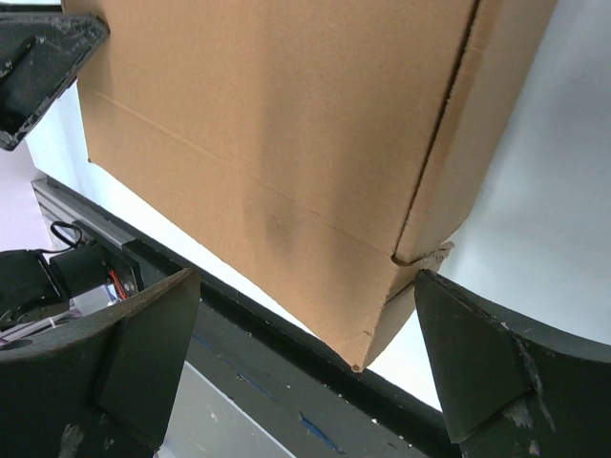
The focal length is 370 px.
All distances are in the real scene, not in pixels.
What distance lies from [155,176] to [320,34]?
0.481 ft

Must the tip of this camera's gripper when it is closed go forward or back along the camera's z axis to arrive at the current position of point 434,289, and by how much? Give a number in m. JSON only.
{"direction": "back", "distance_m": 0.024}

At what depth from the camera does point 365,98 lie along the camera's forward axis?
0.12 meters

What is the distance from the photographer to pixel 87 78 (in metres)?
0.25

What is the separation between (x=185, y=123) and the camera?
0.618 ft

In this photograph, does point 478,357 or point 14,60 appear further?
point 14,60

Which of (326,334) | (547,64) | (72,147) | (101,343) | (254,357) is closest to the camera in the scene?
(101,343)

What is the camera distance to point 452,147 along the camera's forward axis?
10.7 cm

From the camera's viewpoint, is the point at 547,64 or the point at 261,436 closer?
the point at 547,64

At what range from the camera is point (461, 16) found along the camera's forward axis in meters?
0.09

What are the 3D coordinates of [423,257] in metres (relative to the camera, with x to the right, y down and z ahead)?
(0.043, 0.010, 0.140)

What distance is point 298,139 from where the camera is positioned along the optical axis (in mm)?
141

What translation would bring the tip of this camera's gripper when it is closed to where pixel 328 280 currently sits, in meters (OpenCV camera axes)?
(0.009, 0.003, 0.004)

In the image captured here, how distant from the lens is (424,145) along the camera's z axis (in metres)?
0.11

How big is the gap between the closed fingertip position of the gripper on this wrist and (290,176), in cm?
4.0

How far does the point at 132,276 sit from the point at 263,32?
41.8cm

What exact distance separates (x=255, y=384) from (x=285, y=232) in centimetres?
26.1

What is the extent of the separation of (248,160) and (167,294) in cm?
7.3

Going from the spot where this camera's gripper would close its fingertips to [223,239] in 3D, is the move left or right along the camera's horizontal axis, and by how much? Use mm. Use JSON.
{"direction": "left", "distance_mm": 44}

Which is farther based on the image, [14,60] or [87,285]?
[87,285]

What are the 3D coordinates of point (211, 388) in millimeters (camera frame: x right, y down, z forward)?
(-120, 192, 453)

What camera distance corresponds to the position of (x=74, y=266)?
1.609ft

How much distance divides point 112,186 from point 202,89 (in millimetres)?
340

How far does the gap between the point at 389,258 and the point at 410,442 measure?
188 mm

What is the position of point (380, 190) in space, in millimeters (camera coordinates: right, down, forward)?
(23, -14, 123)

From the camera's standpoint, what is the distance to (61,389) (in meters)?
0.07

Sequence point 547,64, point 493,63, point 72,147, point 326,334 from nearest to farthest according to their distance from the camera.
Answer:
point 493,63
point 547,64
point 326,334
point 72,147
